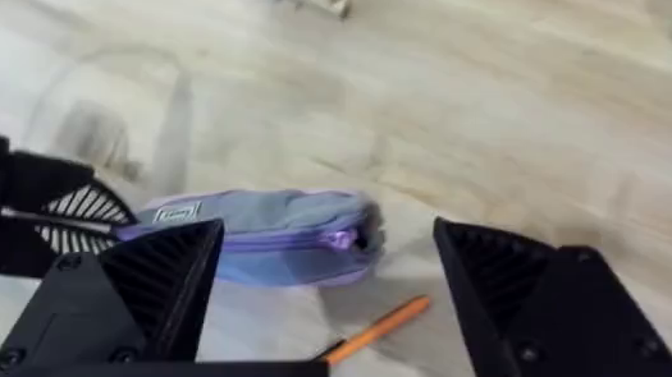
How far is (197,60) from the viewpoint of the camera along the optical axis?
47.1cm

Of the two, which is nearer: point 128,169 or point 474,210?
point 474,210

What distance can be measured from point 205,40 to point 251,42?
0.049 metres

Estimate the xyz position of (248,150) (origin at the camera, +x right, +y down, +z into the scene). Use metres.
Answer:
(-0.085, -0.037, 0.452)

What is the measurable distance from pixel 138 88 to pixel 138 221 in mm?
163

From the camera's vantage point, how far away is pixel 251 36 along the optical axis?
0.466 metres

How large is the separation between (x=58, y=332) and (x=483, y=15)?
42.8cm

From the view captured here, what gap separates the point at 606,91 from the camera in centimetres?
41.2

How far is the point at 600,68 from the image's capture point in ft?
1.363

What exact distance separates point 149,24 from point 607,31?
0.439 metres

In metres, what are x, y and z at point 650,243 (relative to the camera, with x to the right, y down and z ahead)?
(0.259, 0.045, 0.393)

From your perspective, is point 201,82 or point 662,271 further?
point 201,82

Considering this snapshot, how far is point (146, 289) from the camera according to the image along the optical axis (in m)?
0.139

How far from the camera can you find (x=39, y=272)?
0.318m

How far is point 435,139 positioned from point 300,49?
0.158 metres

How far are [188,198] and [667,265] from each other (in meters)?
0.405

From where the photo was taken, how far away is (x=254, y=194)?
1.269 ft

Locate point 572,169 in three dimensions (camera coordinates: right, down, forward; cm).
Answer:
(20.3, -1.7, 40.9)

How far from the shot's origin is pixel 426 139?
42.9 cm

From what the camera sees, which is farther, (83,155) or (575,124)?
(83,155)

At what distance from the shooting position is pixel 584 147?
1.343ft
